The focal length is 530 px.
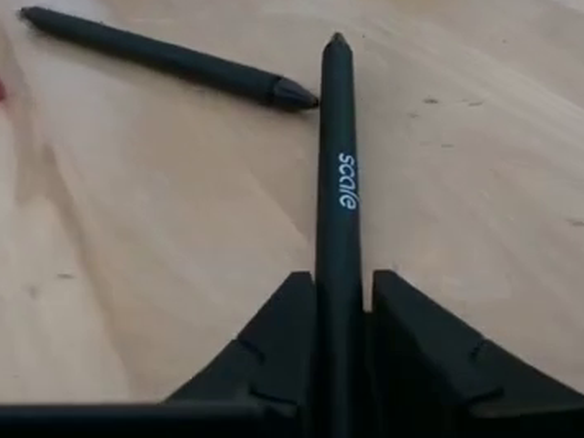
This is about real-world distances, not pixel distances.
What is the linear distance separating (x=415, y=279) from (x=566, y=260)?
26mm

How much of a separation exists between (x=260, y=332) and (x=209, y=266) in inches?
0.94

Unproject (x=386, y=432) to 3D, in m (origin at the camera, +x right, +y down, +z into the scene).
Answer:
(0.015, 0.033, 0.083)

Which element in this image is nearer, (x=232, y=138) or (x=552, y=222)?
(x=552, y=222)

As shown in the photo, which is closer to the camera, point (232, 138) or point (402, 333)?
point (402, 333)

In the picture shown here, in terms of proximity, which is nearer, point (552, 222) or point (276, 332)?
point (276, 332)

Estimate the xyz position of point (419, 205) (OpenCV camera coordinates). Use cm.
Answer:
(2.4, -0.3, 10.2)

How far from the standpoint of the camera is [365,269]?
0.310ft

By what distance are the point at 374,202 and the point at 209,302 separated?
3.7 centimetres

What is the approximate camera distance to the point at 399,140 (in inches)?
4.51

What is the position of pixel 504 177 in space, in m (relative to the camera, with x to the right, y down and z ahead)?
(0.042, -0.008, 0.105)

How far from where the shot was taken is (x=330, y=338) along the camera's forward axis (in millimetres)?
85

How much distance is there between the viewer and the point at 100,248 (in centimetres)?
10.0

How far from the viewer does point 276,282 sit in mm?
93

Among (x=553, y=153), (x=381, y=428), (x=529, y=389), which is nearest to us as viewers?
(x=529, y=389)

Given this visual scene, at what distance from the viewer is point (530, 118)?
0.117m

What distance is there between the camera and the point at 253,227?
0.103 meters

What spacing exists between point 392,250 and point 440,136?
0.032 m

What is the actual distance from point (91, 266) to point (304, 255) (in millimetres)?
39

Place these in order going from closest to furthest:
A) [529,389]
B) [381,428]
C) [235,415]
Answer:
[235,415]
[529,389]
[381,428]

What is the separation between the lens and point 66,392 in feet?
0.272

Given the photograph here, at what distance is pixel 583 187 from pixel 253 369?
0.252 ft

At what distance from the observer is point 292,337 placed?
0.075m
